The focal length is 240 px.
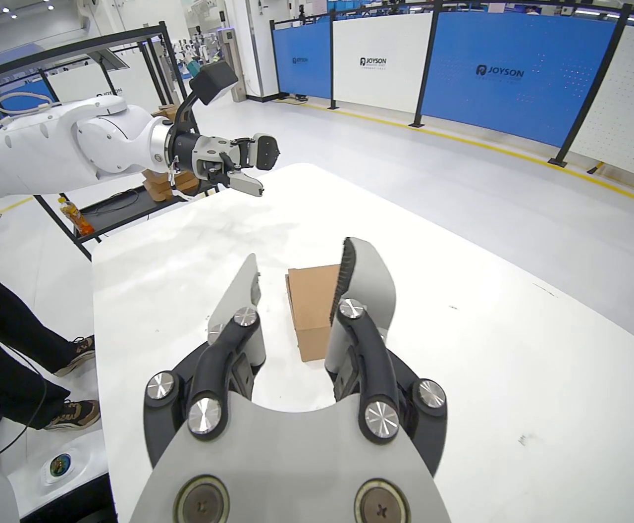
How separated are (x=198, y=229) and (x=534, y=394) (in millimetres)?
595

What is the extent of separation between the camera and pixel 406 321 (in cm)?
32.0

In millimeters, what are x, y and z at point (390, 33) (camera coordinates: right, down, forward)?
(1024, -2495, 2386)

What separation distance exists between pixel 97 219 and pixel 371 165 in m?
2.002

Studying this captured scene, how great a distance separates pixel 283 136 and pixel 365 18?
162.6 cm

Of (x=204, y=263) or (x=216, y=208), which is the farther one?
(x=216, y=208)

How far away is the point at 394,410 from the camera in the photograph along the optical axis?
0.058 m

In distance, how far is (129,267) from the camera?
1.506 feet

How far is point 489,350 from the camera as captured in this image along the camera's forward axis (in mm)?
279

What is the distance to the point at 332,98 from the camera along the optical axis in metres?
3.409

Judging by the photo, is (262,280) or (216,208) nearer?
(262,280)

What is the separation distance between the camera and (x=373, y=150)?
2320mm

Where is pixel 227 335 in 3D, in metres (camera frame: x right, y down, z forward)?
(-0.023, 0.024, 0.079)

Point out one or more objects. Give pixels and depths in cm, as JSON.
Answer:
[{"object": "black rack", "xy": [127, 210], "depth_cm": 124.4}, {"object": "carton", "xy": [310, 312], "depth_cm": 25.7}]

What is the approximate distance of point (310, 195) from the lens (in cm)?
56.5

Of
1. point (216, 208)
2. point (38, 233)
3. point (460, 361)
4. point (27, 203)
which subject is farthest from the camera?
point (27, 203)

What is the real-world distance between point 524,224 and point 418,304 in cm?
165.0

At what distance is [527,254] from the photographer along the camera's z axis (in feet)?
3.968
